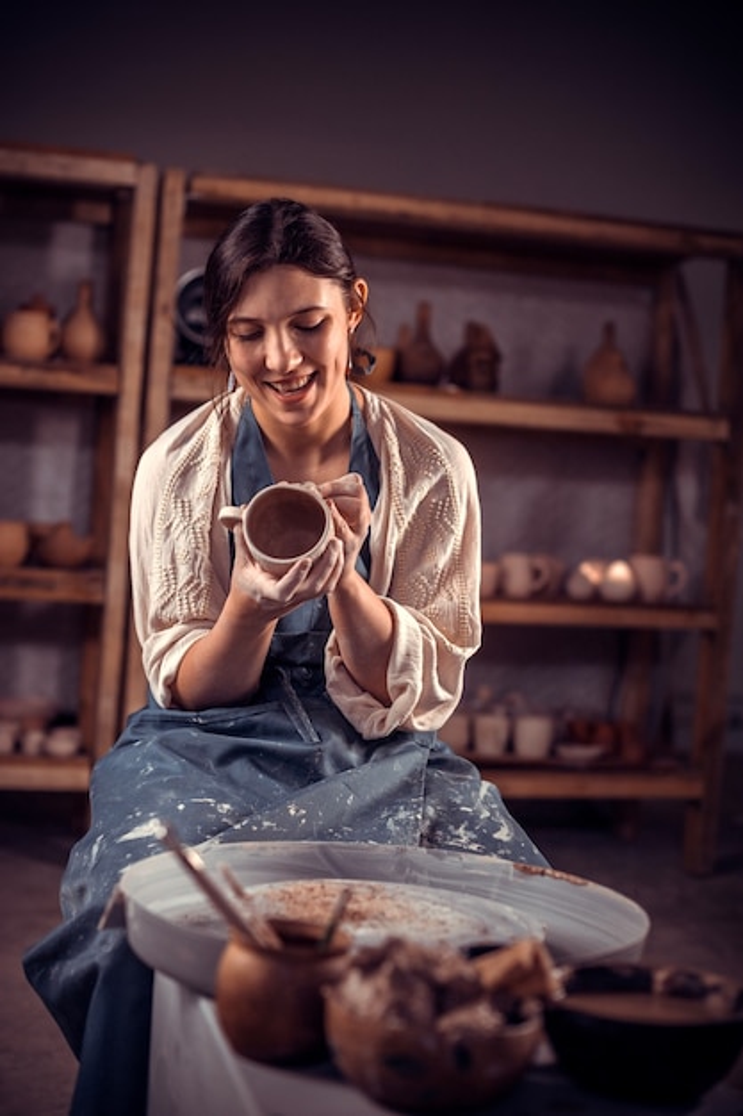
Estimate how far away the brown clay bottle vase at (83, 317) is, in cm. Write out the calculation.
Edges: (83, 280), (82, 364)
True span ≈ 23.3 cm
Span in the image = √((83 − 82)² + (364 − 280)²) = 84 px
Focal length ≈ 1290 px
Depth = focal length × true span / span in the image = 1290 × 23.3 / 84 = 357.8 cm
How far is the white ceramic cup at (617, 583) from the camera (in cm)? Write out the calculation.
Edges: (618, 559), (618, 602)
True span ≈ 13.1 cm
Span in the image = 602 − 559 = 43 px
Depth = focal length × true span / span in the image = 1290 × 13.1 / 43 = 393.0 cm
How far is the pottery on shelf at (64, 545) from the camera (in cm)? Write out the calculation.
Edges: (35, 546), (94, 546)
True span ≈ 16.4 cm
Span in the image = 94 − 35 = 59 px
Depth = focal length × true span / span in the image = 1290 × 16.4 / 59 = 358.6 cm
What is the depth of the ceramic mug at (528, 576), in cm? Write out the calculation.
Edges: (500, 576), (550, 576)
True span ≈ 15.0 cm
Span in the image = 550 − 500 = 50 px
Depth = focal length × true span / span in the image = 1290 × 15.0 / 50 = 387.0 cm
